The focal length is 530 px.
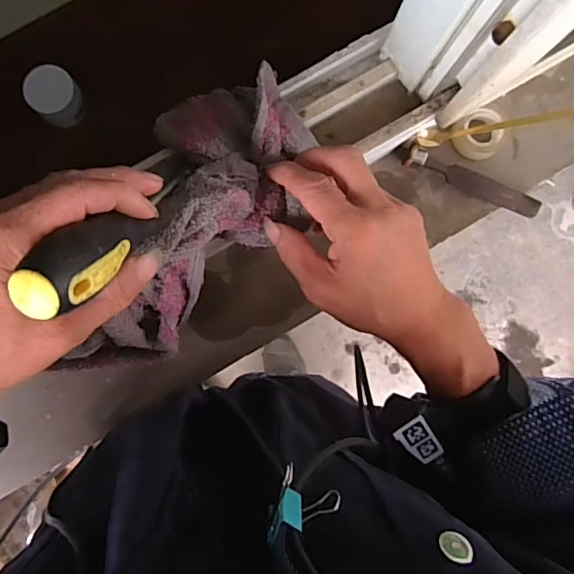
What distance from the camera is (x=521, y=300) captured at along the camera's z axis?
4.514ft

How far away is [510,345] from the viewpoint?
138.0 centimetres

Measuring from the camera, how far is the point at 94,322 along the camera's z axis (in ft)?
0.89

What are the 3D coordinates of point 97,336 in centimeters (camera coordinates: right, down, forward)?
(-13.5, 3.6, 37.5)

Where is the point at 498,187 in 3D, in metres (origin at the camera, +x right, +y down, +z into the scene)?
(0.176, -0.083, 0.444)

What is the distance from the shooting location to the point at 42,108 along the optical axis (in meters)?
0.71

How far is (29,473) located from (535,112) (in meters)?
0.53

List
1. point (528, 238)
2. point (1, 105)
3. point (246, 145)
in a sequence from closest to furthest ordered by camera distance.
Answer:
point (246, 145), point (1, 105), point (528, 238)

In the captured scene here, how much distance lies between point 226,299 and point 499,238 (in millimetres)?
1108

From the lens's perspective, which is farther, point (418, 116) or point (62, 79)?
point (62, 79)

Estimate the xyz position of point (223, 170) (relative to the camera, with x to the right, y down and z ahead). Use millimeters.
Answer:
(-43, -78, 356)

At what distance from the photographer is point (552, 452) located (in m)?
0.33

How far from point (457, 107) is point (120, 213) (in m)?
0.24

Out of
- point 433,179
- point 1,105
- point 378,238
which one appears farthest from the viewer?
point 1,105

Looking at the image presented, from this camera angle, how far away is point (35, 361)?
0.841ft

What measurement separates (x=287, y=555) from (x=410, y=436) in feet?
0.52

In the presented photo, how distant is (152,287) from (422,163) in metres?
0.24

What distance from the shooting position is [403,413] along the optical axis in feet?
1.17

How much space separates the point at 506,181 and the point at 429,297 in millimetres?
168

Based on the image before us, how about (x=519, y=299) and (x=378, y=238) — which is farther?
(x=519, y=299)

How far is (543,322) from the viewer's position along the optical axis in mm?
1376

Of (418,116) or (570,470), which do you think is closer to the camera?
(570,470)

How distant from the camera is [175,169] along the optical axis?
381 mm
